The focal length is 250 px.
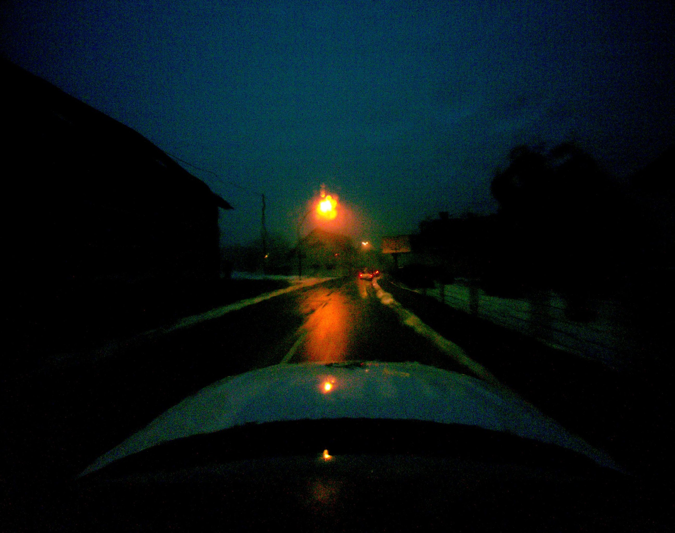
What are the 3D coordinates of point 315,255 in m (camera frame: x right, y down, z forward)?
(-5.51, -1.96, 52.12)

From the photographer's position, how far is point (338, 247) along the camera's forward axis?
2010 inches

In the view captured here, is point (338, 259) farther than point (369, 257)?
Yes

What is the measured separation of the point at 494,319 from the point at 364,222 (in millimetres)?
19819

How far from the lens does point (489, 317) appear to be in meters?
6.55

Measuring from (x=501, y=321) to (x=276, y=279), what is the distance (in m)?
22.4

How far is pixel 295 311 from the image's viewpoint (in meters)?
8.90

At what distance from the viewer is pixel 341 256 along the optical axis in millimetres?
51018

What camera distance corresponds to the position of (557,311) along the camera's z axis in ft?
22.2

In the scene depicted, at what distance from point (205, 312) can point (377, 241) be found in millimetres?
19472

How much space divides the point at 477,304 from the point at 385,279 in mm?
18181

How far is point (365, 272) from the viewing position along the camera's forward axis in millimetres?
36317

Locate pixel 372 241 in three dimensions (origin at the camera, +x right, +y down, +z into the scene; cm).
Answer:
(300, -234, 2552)

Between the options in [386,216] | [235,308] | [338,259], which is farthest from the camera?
[338,259]

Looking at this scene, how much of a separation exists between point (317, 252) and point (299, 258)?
414 cm

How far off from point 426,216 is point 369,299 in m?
15.1

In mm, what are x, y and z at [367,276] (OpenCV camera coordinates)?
(3583, 1611, 36228)

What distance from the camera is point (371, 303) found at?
36.2 feet

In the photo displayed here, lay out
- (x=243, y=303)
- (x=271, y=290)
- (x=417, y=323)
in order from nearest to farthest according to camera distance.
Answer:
(x=417, y=323)
(x=243, y=303)
(x=271, y=290)

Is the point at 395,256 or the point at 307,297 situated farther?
the point at 395,256

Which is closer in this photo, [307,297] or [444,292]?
[444,292]

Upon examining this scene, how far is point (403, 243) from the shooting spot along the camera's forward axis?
2483 cm

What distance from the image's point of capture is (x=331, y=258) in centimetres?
5120
